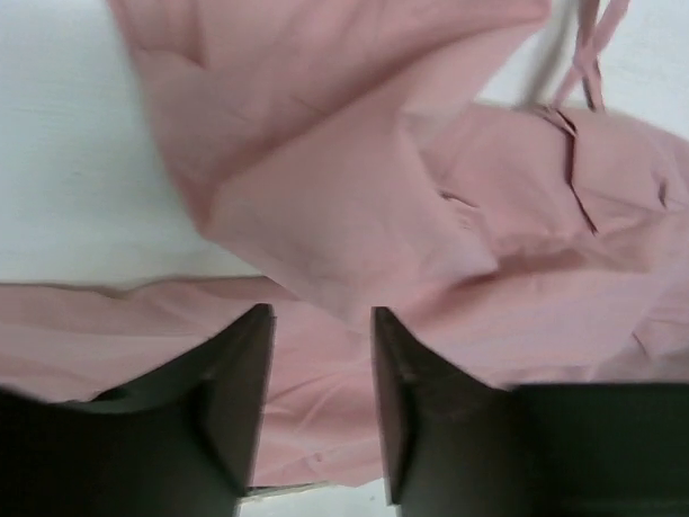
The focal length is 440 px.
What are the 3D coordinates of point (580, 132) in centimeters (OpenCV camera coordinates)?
(14.1, -7.6, 26.7)

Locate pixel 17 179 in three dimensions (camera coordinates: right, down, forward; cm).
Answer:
(-15.3, -3.7, 20.1)

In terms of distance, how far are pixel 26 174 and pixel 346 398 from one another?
26.1cm

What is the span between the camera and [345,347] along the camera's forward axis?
31.9 cm

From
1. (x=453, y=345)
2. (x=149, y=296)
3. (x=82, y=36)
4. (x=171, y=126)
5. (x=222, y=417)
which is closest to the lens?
(x=222, y=417)

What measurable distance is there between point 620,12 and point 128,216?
0.974 feet

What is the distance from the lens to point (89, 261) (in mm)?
235

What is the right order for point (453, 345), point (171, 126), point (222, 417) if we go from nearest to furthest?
1. point (222, 417)
2. point (171, 126)
3. point (453, 345)

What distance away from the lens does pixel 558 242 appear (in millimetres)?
310

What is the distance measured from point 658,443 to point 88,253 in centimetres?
25.7

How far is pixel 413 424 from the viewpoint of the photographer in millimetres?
70

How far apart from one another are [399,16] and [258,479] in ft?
1.195

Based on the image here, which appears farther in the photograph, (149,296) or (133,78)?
(149,296)

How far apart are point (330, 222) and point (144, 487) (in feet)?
0.553

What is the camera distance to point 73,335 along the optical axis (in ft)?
0.838

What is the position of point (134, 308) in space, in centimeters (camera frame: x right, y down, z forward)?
(-12.5, 2.9, 25.9)

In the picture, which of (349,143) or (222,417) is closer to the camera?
(222,417)

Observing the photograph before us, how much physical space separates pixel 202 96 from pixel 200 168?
3.5cm

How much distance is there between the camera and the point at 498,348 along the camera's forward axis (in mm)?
331

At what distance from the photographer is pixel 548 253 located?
31.1 centimetres

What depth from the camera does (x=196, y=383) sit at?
8.1cm

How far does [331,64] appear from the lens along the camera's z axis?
219 millimetres

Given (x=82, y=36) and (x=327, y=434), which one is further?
(x=327, y=434)
